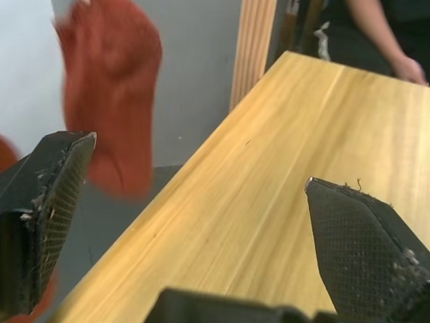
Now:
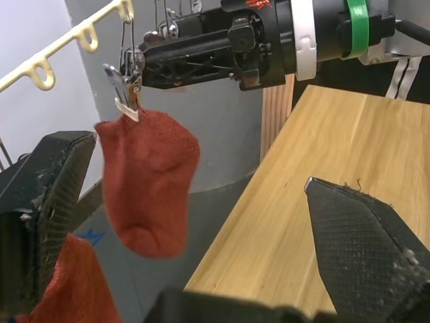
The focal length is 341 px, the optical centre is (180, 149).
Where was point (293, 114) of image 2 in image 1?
[266, 77]
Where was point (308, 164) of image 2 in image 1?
[274, 124]
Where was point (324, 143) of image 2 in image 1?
[294, 105]
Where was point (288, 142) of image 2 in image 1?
[257, 102]
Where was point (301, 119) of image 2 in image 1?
[273, 82]
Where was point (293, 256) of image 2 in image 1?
[246, 213]
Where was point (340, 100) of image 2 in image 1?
[316, 68]
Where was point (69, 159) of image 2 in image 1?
on the gripper
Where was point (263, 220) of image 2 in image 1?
[219, 175]
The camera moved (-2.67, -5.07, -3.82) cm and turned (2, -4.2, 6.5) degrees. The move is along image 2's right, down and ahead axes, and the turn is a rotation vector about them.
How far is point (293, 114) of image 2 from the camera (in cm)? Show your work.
Match in image 1: (266, 77)
Lens distortion: small
With the camera's turn undone = (266, 77) rotated by (-2, 4.2, -6.5) degrees = (284, 77)
Disparity in y = 77 - 114 = -37 px
Pixels from centre = 77 - 149 = -72 px
Depth = (focal length * move down - pixels from centre * move ahead) / disparity = (341 * (-5.07) - (-72) * (-3.82)) / (-37) = (-1728.87 - 275.04) / (-37) = -2003.91 / (-37) = 54.2 cm
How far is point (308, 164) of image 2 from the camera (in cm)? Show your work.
Match in image 1: (274, 124)
Lens distortion: small
With the camera's turn undone = (274, 124) rotated by (-2, 4.2, -6.5) degrees = (298, 123)
Disparity in y = 123 - 164 = -41 px
Pixels from centre = 123 - 149 = -26 px
Depth = (focal length * move down - pixels from centre * move ahead) / disparity = (341 * (-5.07) - (-26) * (-3.82)) / (-41) = (-1728.87 - 99.32) / (-41) = -1828.19 / (-41) = 44.6 cm
